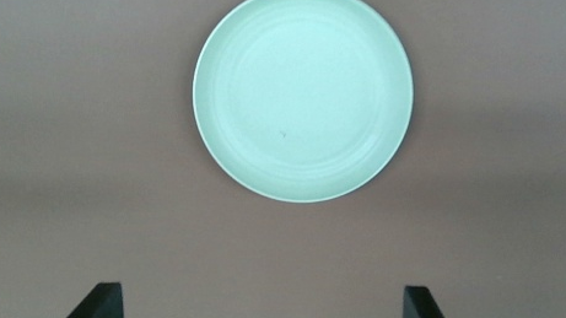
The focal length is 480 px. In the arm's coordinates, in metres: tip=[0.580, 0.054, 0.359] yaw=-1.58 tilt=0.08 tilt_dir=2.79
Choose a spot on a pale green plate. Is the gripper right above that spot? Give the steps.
Pale green plate: at (303, 93)
Where the gripper would land: (295, 114)
Error right in the image ≈ 0.010 m
Error up in the image ≈ 0.023 m
Image right, in the arm's axes = (cos(yaw), sin(yaw)) = (cos(-1.58), sin(-1.58)) = (-0.009, -1.000)
Image up, in the arm's axes = (-sin(yaw), cos(yaw)) = (1.000, -0.009)
Move = error right × image right + error up × image up = 0.010 × (-0.009, -1.000) + 0.023 × (1.000, -0.009) = (0.023, -0.010) m
New position = tip + move = (0.580, 0.054) + (0.023, -0.010) = (0.603, 0.044) m
Length of the move = √(0.023² + (-0.010)²) = 0.025 m
Lined up (within 0.02 m)? 0.025 ≥ 0.02, so no
